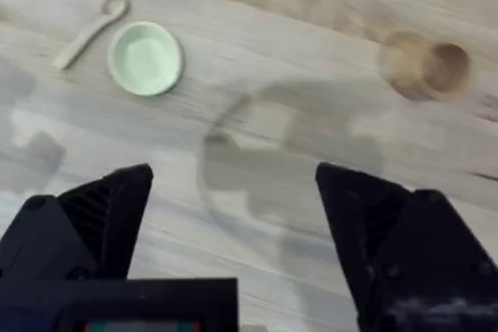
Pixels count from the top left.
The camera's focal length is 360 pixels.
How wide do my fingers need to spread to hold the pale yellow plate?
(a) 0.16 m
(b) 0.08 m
(b)
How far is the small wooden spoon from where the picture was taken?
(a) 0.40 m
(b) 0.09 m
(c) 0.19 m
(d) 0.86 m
(a)
